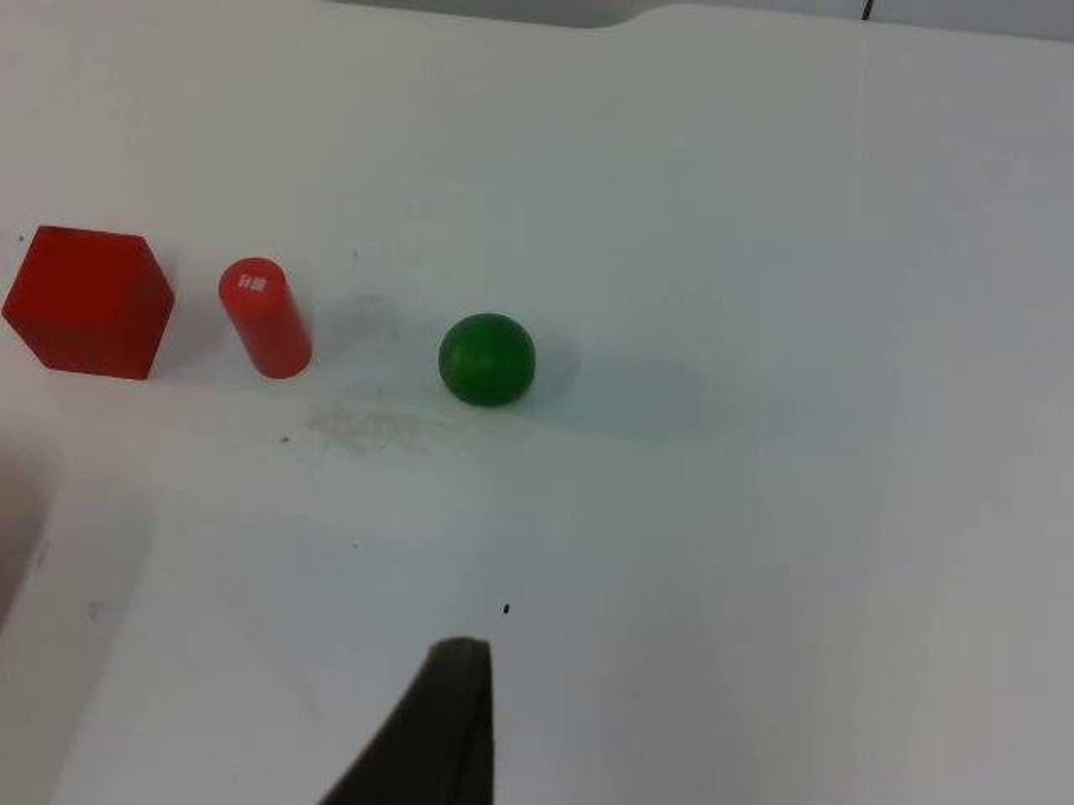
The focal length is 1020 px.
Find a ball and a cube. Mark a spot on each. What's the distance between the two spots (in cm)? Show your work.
Ball: at (489, 361), depth ≈ 45.5 cm
Cube: at (88, 302), depth ≈ 45.1 cm
Gap in the image plane ≈ 17.7 cm
Depth gap = 45.5 − 45.1 = 0.4 cm
Total distance = √(gap in the image plane² + depth gap²) = √(17.7² + 0.4²) = 17.7 cm
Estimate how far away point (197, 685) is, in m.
0.424
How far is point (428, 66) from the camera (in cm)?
58.6
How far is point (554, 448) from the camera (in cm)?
47.5
